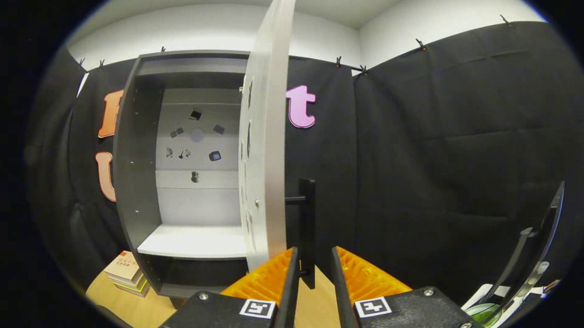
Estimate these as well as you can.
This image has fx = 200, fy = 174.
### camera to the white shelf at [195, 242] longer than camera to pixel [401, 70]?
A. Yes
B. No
B

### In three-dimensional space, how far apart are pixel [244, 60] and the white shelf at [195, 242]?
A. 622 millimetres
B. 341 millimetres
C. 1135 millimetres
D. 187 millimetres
A

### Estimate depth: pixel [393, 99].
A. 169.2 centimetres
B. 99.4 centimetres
B

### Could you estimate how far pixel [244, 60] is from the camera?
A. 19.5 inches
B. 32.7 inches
A

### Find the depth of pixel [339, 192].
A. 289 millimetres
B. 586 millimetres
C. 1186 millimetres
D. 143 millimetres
C

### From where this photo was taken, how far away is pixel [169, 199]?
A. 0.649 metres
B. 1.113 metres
A

